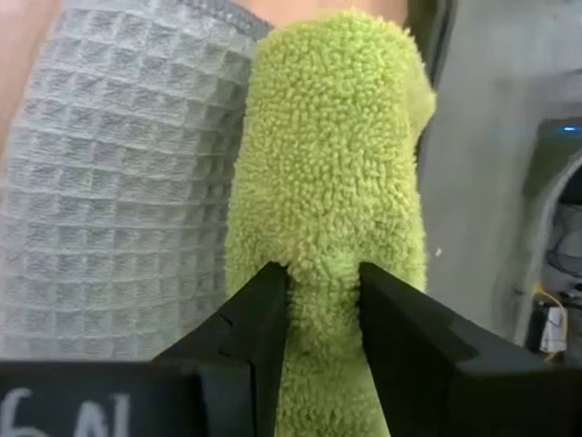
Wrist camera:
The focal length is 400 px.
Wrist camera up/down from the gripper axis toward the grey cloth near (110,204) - Up.
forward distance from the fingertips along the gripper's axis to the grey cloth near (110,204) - 3 cm.
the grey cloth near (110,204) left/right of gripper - Left.
